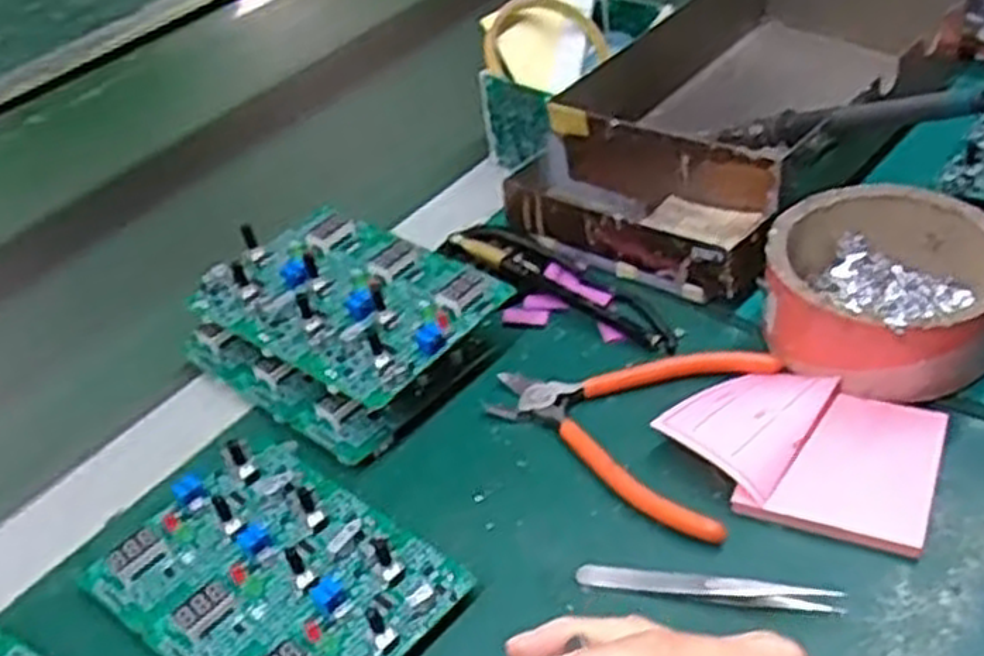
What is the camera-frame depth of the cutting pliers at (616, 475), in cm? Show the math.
Edge pixels: (498, 374), (759, 374)
True size across the line of sight: about 13.2 cm
Size in pixels = 759 - 498 = 261 px
Focal length: about 990 px
Depth = focal length * true size / size in pixels = 990 * 13.2 / 261 = 50.1 cm
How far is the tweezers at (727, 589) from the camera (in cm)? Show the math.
Edge pixels: (575, 576), (841, 601)
True size across the line of sight: about 11.5 cm
Size in pixels = sqrt((841 - 575)^2 + (601 - 576)^2) = 267 px
Depth = focal length * true size / size in pixels = 990 * 11.5 / 267 = 42.6 cm
